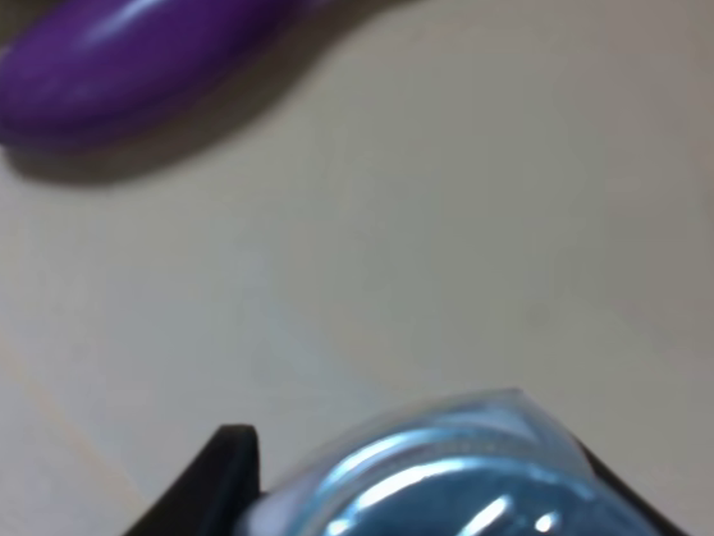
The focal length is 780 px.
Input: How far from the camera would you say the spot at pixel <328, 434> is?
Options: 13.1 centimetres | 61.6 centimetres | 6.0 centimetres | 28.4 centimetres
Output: 28.4 centimetres
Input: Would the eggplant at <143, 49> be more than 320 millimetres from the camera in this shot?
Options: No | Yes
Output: No
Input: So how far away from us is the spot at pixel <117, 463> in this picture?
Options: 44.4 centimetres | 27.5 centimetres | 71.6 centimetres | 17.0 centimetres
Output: 27.5 centimetres
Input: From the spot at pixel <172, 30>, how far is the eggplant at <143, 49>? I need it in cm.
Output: 1.1 centimetres
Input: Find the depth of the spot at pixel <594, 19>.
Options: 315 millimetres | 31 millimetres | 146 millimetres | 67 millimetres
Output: 315 millimetres
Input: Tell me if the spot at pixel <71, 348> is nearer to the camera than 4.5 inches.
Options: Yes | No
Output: No
